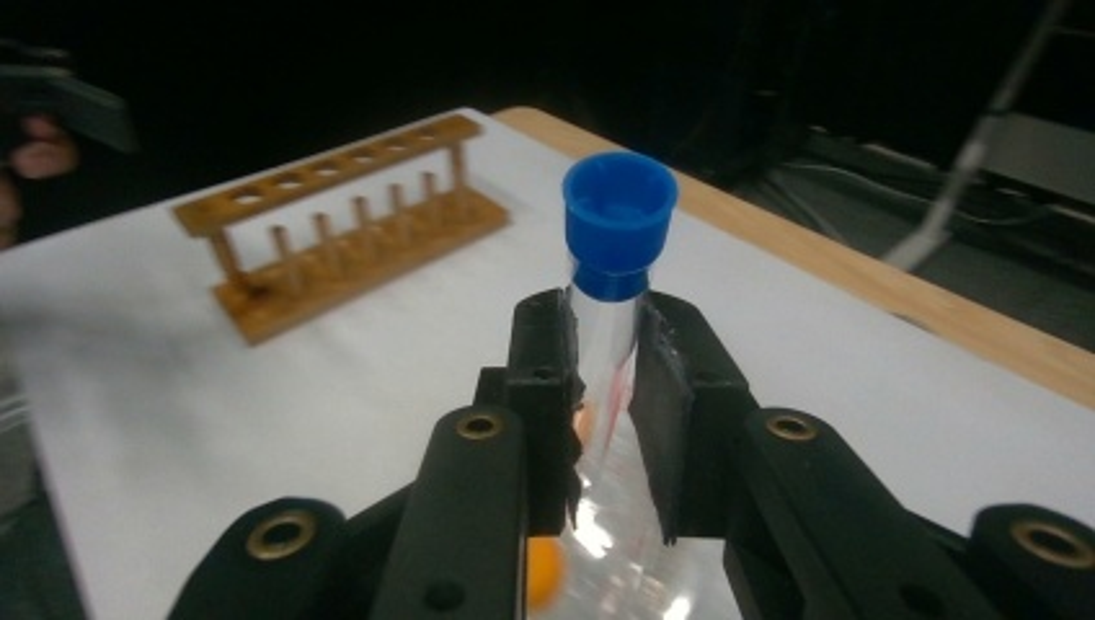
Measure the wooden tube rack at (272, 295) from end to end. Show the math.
Real span ≈ 19.6 cm
Endpoints: (226, 271), (466, 184)
Span in pixels = √((466 − 226)² + (271 − 184)²) = 255 px
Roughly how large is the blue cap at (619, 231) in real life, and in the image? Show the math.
Real span ≈ 2.0 cm
Endpoints: (619, 153), (619, 298)
Span in pixels = 298 − 153 = 145 px
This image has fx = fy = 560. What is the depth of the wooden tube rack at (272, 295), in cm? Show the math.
Depth = focal length × real span / span in pixels = 560 × 19.6 / 255 = 43.0 cm
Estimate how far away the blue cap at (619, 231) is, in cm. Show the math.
Depth = focal length × real span / span in pixels = 560 × 2.0 / 145 = 7.7 cm
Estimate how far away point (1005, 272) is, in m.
1.53
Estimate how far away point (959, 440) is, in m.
0.34
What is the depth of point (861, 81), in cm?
198.3
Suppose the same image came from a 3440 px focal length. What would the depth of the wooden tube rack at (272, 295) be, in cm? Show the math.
Depth = focal length × real span / span in pixels = 3440 × 19.6 / 255 = 264.4 cm
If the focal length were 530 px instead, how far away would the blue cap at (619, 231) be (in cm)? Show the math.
Depth = focal length × real span / span in pixels = 530 × 2.0 / 145 = 7.3 cm
